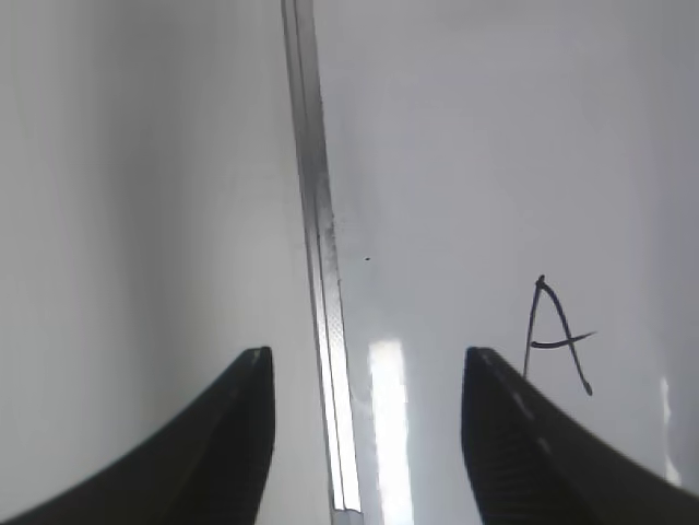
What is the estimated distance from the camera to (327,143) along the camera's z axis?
1.106ft

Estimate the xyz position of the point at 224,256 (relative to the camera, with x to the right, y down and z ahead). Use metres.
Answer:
(-0.079, 0.007, 0.338)

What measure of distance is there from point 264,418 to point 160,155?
0.258 metres

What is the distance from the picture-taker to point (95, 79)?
1.065ft

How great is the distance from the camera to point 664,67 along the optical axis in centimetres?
35.3

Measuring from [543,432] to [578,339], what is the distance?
0.995 feet

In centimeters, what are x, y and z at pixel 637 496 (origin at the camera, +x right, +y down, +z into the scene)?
(3.6, 3.1, 6.7)

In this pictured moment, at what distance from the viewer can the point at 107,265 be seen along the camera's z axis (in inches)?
13.07

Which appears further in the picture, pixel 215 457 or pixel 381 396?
pixel 381 396

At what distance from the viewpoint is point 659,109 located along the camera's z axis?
0.355 m

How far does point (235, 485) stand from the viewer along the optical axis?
0.299 feet

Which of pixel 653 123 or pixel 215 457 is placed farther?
pixel 653 123

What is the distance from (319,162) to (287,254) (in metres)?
0.061

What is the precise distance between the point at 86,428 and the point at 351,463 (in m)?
0.167

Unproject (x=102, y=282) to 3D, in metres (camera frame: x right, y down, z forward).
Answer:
(-0.152, 0.023, 0.332)

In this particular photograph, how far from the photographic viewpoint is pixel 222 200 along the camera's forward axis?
1.101 feet

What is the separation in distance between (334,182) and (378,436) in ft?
0.549

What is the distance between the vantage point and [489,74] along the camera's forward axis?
343 mm

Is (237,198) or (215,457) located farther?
(237,198)

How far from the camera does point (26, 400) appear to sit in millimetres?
332

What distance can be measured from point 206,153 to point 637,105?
278 mm
